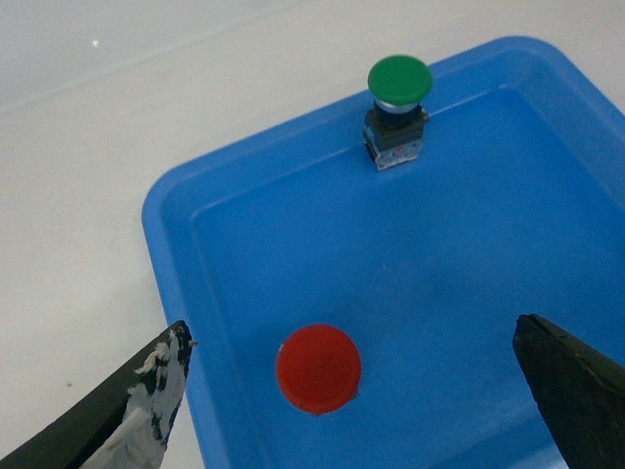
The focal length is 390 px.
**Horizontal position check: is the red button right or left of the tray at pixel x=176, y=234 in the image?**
Right.

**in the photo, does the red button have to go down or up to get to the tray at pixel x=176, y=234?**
Up.

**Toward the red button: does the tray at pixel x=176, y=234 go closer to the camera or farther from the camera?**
Closer.

